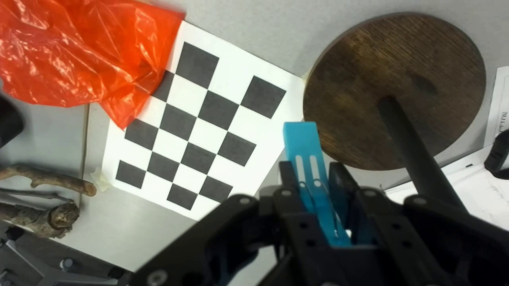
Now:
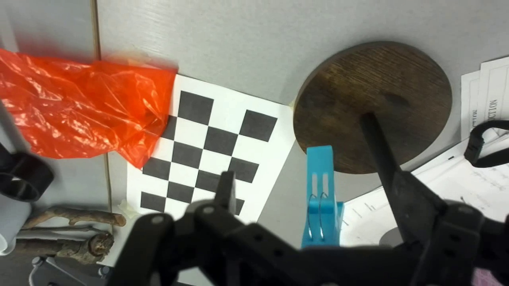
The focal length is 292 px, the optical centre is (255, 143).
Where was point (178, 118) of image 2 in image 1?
[175, 76]
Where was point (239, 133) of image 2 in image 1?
[240, 104]
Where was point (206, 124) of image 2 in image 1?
[206, 87]
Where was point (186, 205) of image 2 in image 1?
[169, 183]
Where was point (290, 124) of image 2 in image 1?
[299, 100]
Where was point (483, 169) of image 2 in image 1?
[503, 183]
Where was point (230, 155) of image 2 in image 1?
[226, 129]
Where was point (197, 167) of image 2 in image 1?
[187, 139]
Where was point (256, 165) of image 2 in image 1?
[253, 145]
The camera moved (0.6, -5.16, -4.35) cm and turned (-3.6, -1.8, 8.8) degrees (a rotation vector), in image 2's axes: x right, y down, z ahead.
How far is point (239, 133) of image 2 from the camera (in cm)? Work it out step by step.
In image 1: (240, 104)
Lens distortion: small
With the camera's turn undone = (240, 104) rotated by (3.6, 1.8, -8.8) degrees = (242, 87)
Disparity in y = 87 - 133 = -46 px
Pixels from centre = 87 - 143 = -56 px
Depth = (focal length * move down - pixels from centre * move ahead) / disparity = (292 * (-5.16) - (-56) * (-4.35)) / (-46) = (-1506.72 - 243.6) / (-46) = -1750.32 / (-46) = 38.1 cm
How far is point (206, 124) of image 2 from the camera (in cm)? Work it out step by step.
In image 1: (206, 87)
Lens distortion: small
With the camera's turn undone = (206, 87) rotated by (3.6, 1.8, -8.8) degrees = (205, 76)
Disparity in y = 76 - 124 = -48 px
Pixels from centre = 76 - 143 = -67 px
Depth = (focal length * move down - pixels from centre * move ahead) / disparity = (292 * (-5.16) - (-67) * (-4.35)) / (-48) = (-1506.72 - 291.45) / (-48) = -1798.17 / (-48) = 37.5 cm
